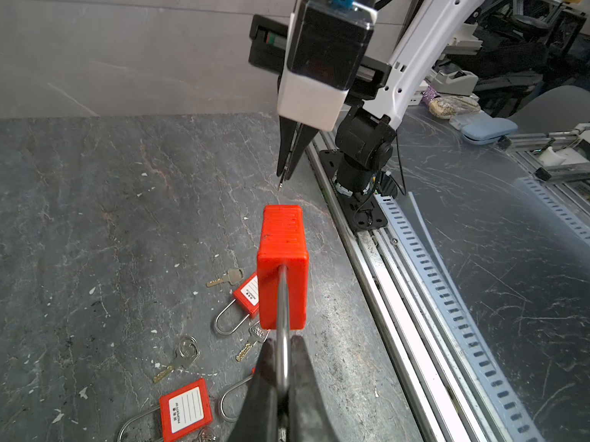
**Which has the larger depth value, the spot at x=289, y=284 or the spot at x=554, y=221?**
spot at x=554, y=221

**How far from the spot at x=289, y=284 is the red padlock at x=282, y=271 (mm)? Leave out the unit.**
8

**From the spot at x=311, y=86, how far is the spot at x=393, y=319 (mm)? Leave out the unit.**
347

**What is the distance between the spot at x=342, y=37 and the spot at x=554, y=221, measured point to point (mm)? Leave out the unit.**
667

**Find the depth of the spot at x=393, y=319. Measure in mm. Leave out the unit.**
377

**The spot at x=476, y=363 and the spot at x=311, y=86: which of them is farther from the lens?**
spot at x=476, y=363

